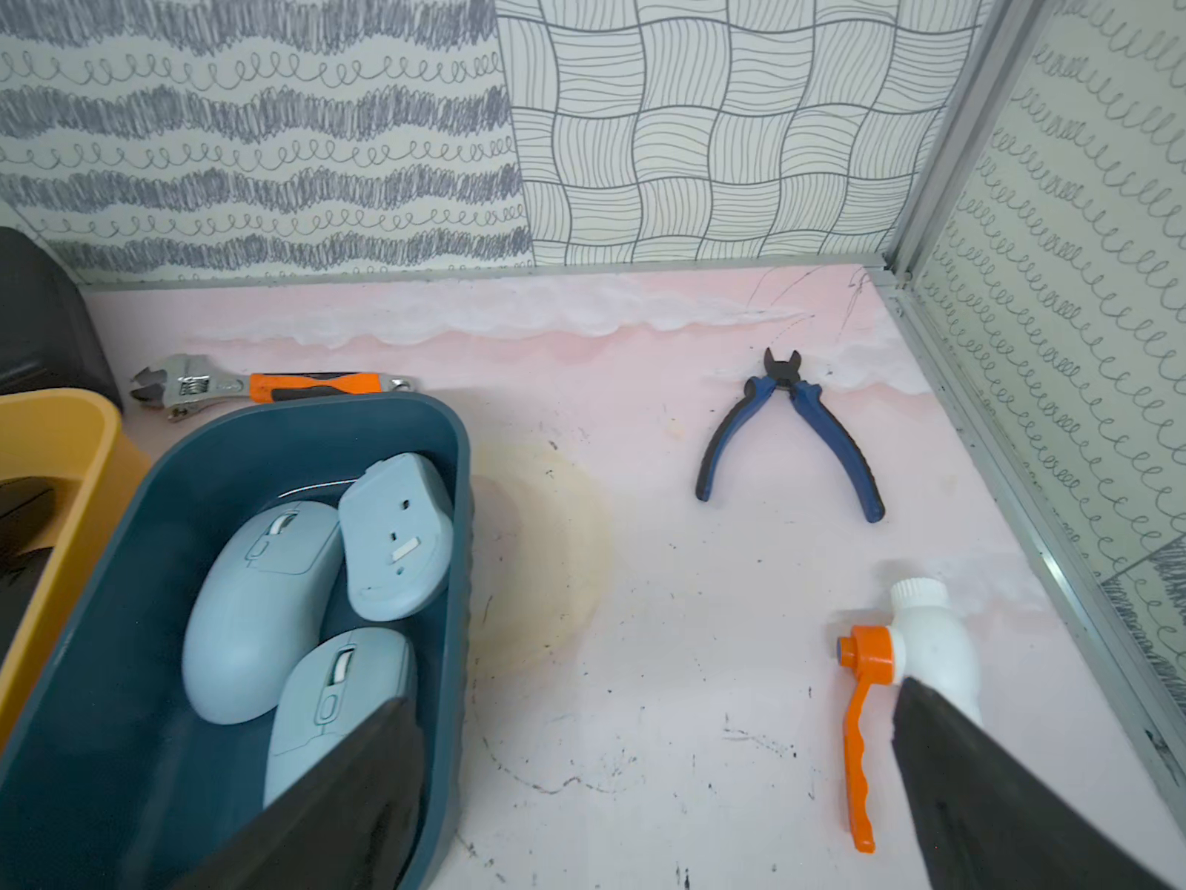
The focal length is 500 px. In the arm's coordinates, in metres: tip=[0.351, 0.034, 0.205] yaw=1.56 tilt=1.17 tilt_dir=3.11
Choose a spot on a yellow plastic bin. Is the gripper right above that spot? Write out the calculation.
Yellow plastic bin: at (95, 465)
Spot straight below the gripper: (639, 829)
Offset right in the picture ~ -0.290 m
Offset up in the picture ~ 0.134 m
Picture right, in the arm's axes = (cos(yaw), sin(yaw)) = (cos(1.56), sin(1.56)) = (0.011, 1.000)
Picture up, in the arm's axes = (-sin(yaw), cos(yaw)) = (-1.000, 0.011)
Move = offset right * picture right + offset up * picture up = -0.290 * (0.011, 1.000) + 0.134 * (-1.000, 0.011) = (-0.137, -0.289) m
Goal = tip + move = (0.351, 0.034) + (-0.137, -0.289) = (0.214, -0.255) m
Length of the move = sqrt((-0.137)**2 + (-0.289)**2) = 0.320 m
Lined up (within 0.02 m)? 0.320 >= 0.02, so no
